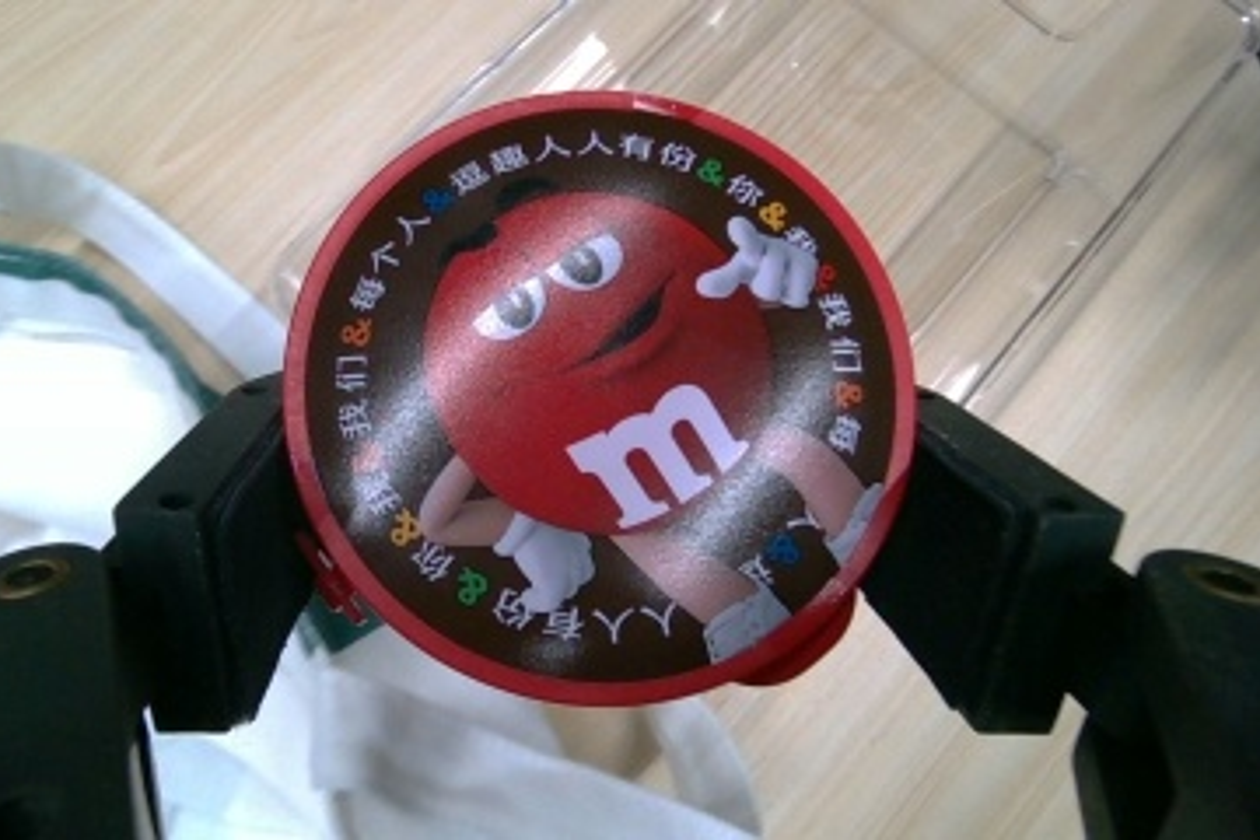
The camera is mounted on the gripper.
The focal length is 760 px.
The span of the round red candy tin from edge to edge is 0.07 m.
The depth of the round red candy tin is 0.08 m.
